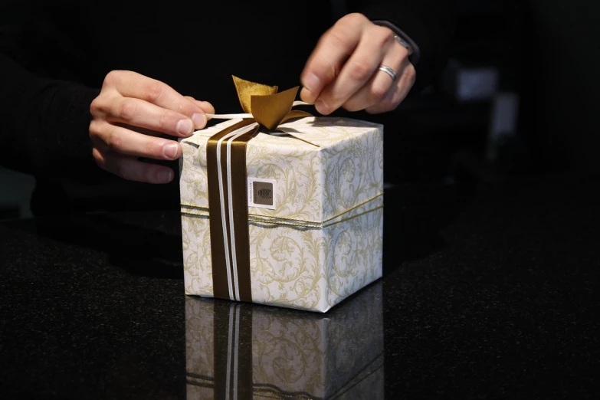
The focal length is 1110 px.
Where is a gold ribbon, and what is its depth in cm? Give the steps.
Position in the image: (237, 182)
Endpoints: (218, 297), (257, 84)
Span in pixels = √((257 - 218)² + (297 - 84)²) = 217 px
Physical span ≈ 18.6 cm
Distance from the camera = focal length · physical span / span in pixels = 1110 · 18.6 / 217 = 95.1 cm
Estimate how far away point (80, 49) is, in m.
1.29
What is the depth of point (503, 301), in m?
0.98
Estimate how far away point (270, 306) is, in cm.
97.2
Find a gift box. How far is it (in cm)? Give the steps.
Position in the image: (281, 206)
Endpoints: (242, 300), (318, 119)
Span in pixels = √((318 - 242)² + (300 - 119)²) = 196 px
Physical span ≈ 16.9 cm
Distance from the camera = focal length · physical span / span in pixels = 1110 · 16.9 / 196 = 95.7 cm
